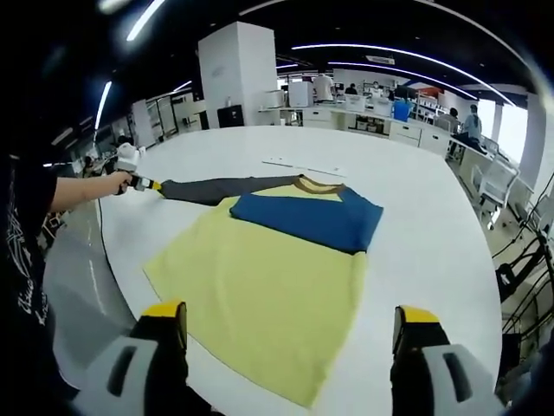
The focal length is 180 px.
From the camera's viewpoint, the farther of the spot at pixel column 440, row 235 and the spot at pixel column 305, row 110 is the spot at pixel column 305, row 110.
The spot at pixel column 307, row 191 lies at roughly 428 mm from the camera.
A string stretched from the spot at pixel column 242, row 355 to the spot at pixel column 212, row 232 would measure 242 mm.
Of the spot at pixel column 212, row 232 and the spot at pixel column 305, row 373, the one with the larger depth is the spot at pixel column 212, row 232.
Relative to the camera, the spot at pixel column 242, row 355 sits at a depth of 172 mm.
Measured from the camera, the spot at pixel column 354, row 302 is 217 mm away.
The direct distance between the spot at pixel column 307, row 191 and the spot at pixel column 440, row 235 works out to 328 mm.
